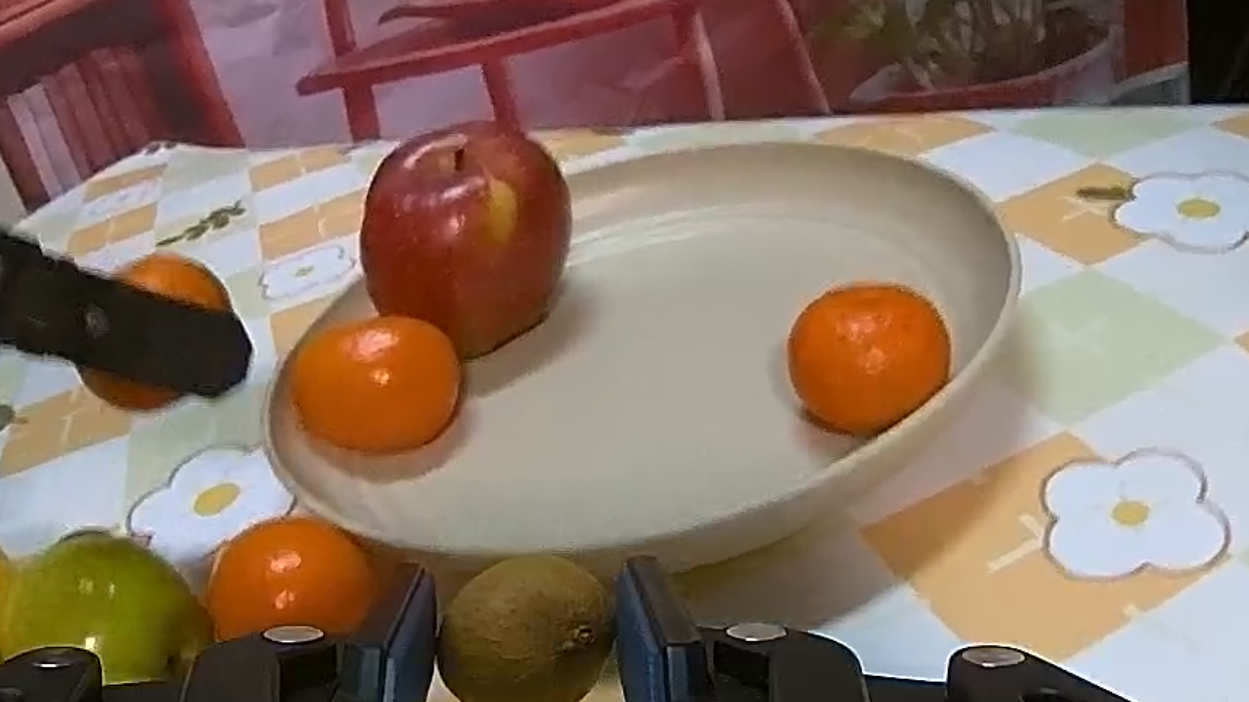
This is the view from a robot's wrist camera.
If the beige plate at (x=644, y=420) were picked up and set down at the smaller tangerine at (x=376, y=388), it would have traveled across the image to the left.
With the small brown kiwi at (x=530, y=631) as reference, camera depth of the beige plate at (x=644, y=420): farther.
depth from camera, the red apple vs the small brown kiwi: farther
Pushing the small brown kiwi to the smaller tangerine moves it, in depth from the camera, farther
The way the smaller tangerine must go, vertically in the frame, to land at the small brown kiwi is down.
